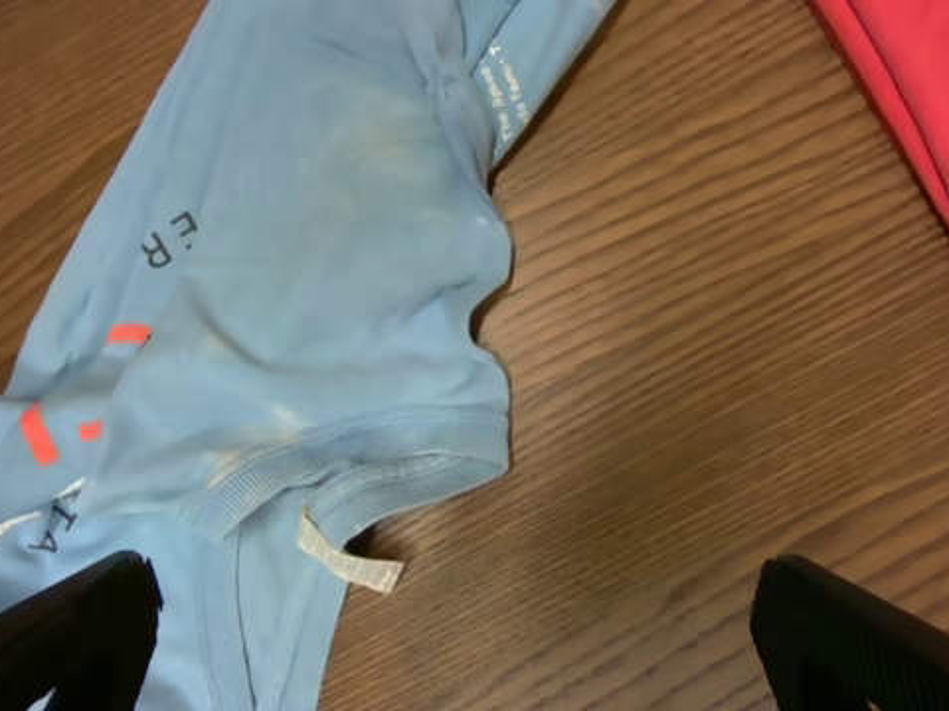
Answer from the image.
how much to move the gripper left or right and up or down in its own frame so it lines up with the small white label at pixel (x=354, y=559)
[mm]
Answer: Left 42mm; down 116mm.
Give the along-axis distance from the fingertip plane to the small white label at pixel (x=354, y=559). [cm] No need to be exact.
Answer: ~13cm.
